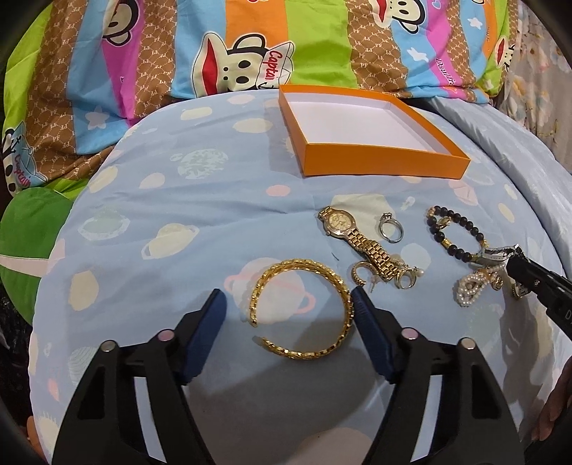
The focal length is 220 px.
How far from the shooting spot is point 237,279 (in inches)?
5.05

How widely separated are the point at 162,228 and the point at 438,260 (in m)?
0.212

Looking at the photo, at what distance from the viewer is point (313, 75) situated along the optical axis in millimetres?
370

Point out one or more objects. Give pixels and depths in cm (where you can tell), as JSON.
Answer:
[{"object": "gold bangle", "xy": [300, 311]}, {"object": "empty orange box", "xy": [379, 165], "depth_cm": 18.3}, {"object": "silver ring", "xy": [390, 229]}, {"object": "striped cartoon-monkey quilt", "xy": [250, 47], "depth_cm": 32.9}, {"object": "gold watch", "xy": [358, 240], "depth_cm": 14.5}, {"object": "green cushion", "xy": [25, 236]}]

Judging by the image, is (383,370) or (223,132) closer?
(383,370)

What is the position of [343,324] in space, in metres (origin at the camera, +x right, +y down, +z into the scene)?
(0.032, 0.051, 0.112)

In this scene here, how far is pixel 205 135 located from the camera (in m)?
0.236

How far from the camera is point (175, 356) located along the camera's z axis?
0.205ft

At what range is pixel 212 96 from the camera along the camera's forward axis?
0.339 m

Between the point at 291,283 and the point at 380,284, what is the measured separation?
56mm

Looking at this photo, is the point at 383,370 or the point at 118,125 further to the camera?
the point at 118,125

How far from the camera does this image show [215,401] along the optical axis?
0.274ft

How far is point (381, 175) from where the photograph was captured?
0.193 meters

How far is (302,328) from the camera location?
11.1 cm

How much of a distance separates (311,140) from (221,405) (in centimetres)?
24.8

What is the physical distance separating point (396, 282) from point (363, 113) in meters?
0.282

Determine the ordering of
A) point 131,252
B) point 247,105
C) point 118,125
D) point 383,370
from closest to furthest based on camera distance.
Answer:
point 383,370, point 131,252, point 247,105, point 118,125

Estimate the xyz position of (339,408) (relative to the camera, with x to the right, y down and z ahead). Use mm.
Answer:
(27, 89, 83)
